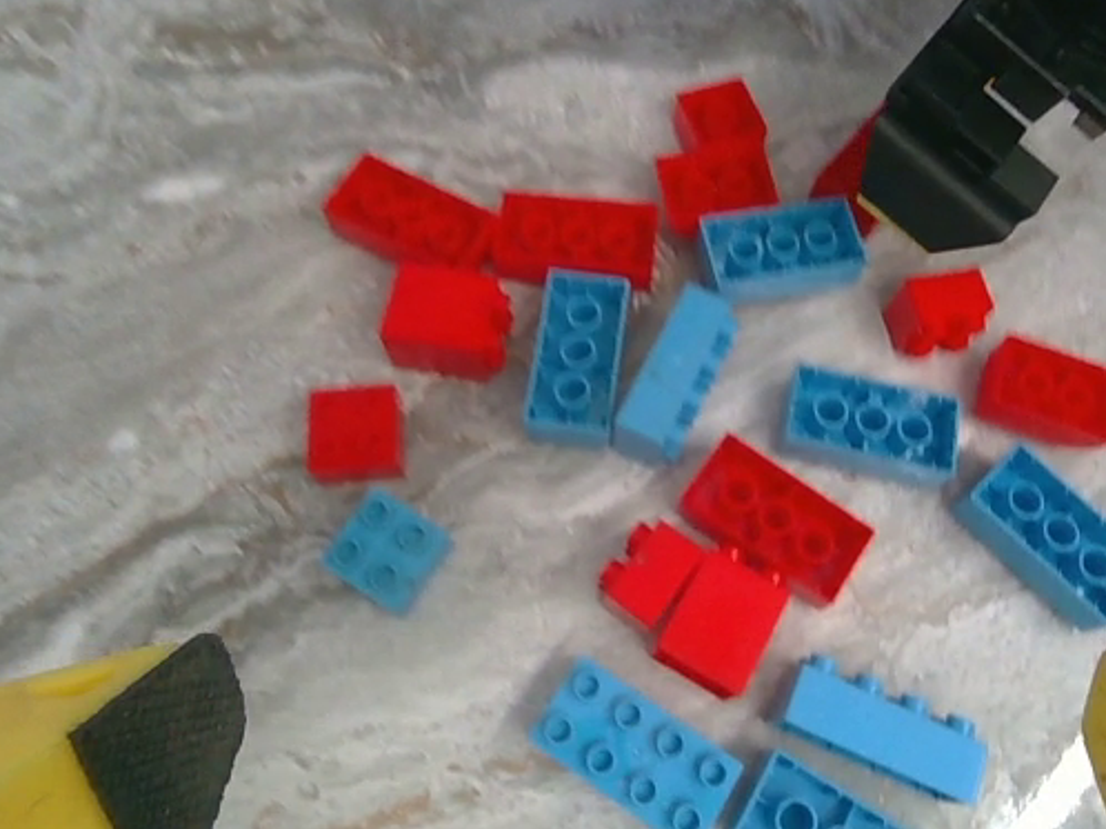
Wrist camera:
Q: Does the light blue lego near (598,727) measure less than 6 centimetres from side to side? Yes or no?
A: yes
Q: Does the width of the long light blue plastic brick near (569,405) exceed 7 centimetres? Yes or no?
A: no
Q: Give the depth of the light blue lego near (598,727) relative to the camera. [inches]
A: 11.0 inches
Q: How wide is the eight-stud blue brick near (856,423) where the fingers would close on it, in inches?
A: 1.4 inches
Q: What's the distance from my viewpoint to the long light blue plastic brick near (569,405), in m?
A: 0.320 metres
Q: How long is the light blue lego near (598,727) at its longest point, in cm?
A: 6.3 centimetres
